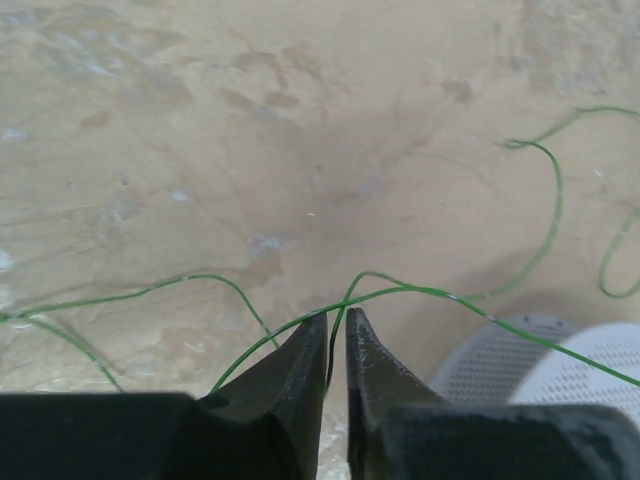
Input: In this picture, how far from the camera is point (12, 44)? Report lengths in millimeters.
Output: 201 millimetres.
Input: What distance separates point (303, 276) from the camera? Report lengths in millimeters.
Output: 232 millimetres.
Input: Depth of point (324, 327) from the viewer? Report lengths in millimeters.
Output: 131 millimetres.
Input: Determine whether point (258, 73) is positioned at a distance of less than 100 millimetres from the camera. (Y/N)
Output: N.
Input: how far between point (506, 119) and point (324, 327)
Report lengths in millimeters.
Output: 227 millimetres.
